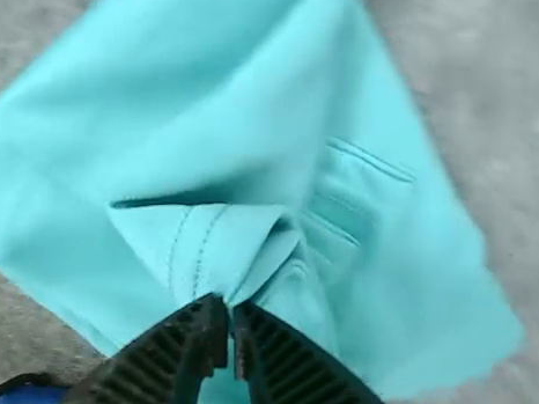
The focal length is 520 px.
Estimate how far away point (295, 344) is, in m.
0.113
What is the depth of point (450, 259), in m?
0.170
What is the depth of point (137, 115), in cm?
15.5
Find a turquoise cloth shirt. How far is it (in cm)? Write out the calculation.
Pixel: (214, 159)
Edge pixels: (38, 301), (418, 120)
Span in pixels = √((418 - 38)² + (301 - 120)²) = 421 px
Actual span ≈ 13.4 cm
Distance = focal length · actual span / span in pixels = 520 · 13.4 / 421 = 16.6 cm
